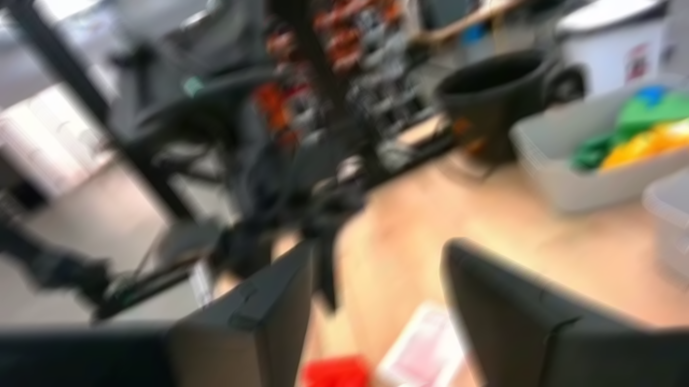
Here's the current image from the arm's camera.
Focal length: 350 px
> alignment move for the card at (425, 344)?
In the wrist camera view, aligning the jaws with the card at (425, 344) takes a move of 68 millimetres right and 206 millimetres down.
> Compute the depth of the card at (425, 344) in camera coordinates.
As far as I can tell, the card at (425, 344) is 347 millimetres from the camera.
